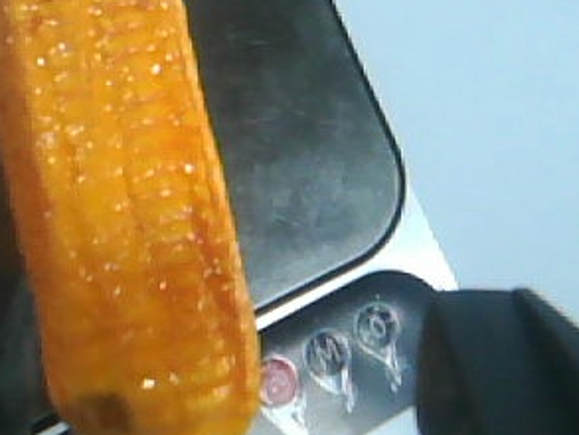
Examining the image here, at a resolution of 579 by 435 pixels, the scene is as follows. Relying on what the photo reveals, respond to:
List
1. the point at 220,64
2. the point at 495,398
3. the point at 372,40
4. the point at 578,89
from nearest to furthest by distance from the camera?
the point at 495,398, the point at 220,64, the point at 372,40, the point at 578,89

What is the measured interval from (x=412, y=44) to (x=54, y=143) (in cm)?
14.2

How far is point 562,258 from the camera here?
0.947 feet

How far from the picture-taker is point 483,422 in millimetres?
91

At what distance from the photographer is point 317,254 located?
0.219m

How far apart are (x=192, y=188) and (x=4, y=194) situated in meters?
0.049

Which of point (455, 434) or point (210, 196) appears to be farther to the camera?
point (210, 196)

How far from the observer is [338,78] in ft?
0.735

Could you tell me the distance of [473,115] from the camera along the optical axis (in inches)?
11.10

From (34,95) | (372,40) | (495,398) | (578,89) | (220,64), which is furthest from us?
(578,89)

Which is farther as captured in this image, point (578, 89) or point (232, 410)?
point (578, 89)

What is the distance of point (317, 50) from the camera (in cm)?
22.2

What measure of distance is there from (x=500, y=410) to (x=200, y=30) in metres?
0.139

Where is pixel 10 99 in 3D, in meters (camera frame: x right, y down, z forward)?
(-0.049, -0.021, 0.167)

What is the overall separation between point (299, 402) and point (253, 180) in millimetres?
53

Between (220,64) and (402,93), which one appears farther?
(402,93)

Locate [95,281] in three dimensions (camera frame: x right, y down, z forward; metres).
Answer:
(-0.032, 0.011, 0.162)

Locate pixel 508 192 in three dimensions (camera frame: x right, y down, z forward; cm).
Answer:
(6.3, -0.7, 28.4)

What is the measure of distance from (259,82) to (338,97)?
20 mm

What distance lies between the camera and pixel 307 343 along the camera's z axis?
0.757 feet

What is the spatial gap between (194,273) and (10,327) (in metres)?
0.067

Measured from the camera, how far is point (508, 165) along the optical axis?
0.285 m

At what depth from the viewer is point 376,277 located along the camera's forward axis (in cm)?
23.9
